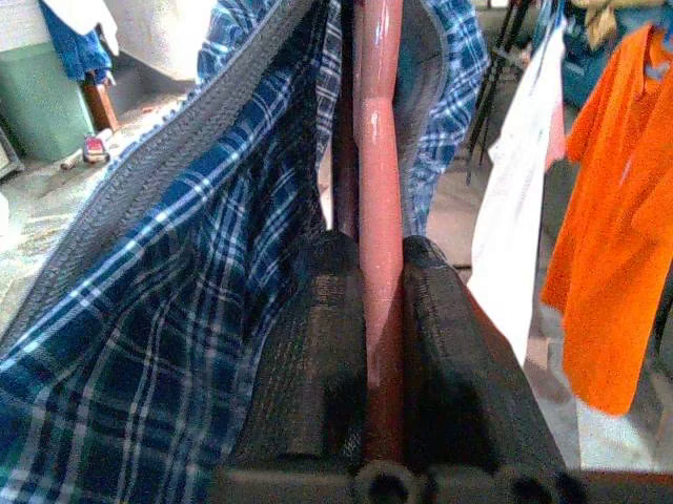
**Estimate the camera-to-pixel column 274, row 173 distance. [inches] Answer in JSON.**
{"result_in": 5.0}

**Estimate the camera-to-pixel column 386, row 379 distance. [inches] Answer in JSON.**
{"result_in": 2.8}

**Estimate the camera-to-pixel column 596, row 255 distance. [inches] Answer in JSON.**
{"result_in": 25.4}

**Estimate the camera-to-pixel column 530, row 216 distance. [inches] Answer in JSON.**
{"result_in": 25.1}

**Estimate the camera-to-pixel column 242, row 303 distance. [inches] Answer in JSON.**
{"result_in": 5.0}

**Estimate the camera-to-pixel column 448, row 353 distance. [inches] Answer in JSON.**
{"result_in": 2.4}

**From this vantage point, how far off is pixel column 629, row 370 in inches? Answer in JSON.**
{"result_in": 27.6}

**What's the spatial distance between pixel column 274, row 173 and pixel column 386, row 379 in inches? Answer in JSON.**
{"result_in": 3.0}

